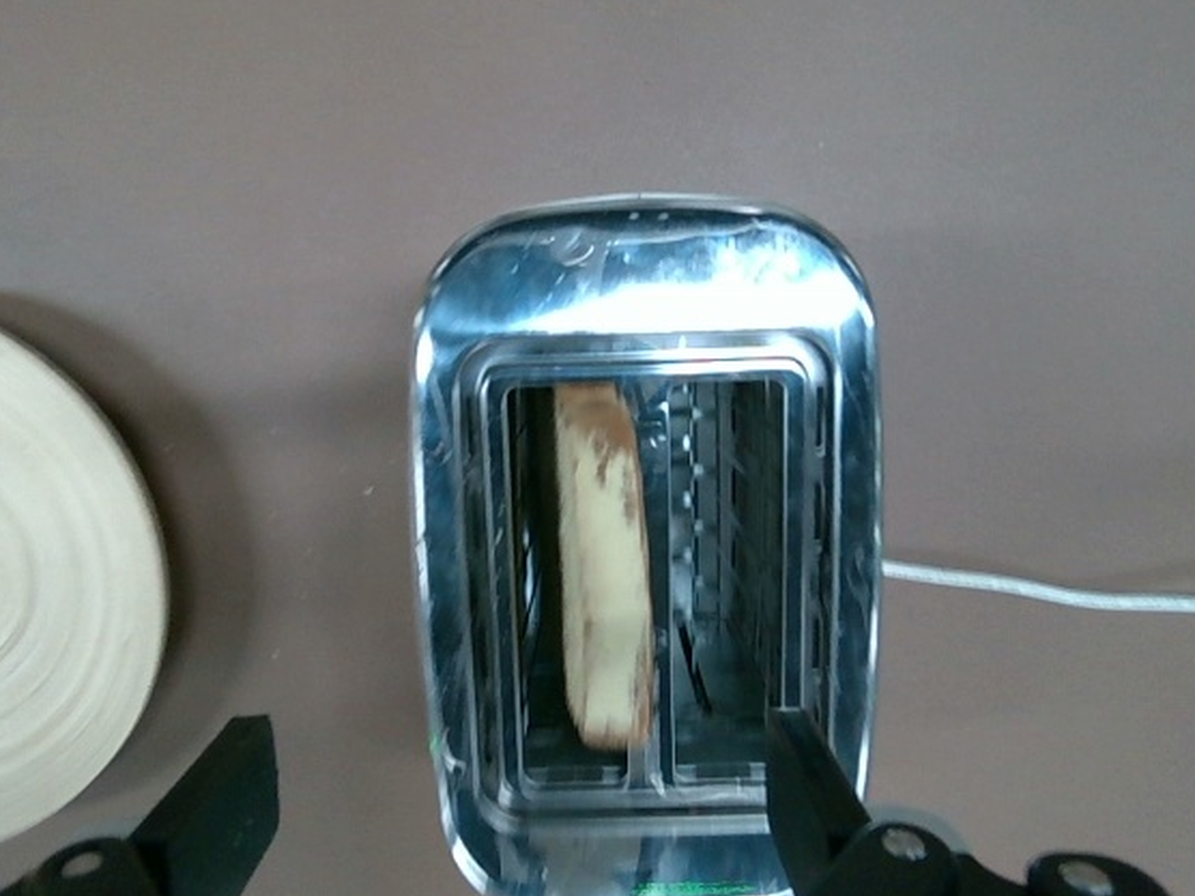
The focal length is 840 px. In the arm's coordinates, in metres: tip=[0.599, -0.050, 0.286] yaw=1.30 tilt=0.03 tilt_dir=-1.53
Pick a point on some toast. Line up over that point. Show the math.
Toast: at (605, 572)
Going straight down, the gripper lands at: (547, 584)
Offset right in the picture ≈ 0.017 m
Offset up in the picture ≈ 0.009 m
Picture right, in the arm's axes = (cos(yaw), sin(yaw)) = (cos(1.30), sin(1.30)) = (0.267, 0.964)
Picture up, in the arm's axes = (-sin(yaw), cos(yaw)) = (-0.964, 0.267)
Move = offset right * picture right + offset up * picture up = 0.017 * (0.267, 0.964) + 0.009 * (-0.964, 0.267) = (-0.004, 0.019) m
Goal = tip + move = (0.599, -0.050) + (-0.004, 0.019) = (0.595, -0.031) m
Length of the move = sqrt((-0.004)^2 + 0.019^2) = 0.019 m
Lined up before moving (within 0.02 m)? 0.019 < 0.02, so yes
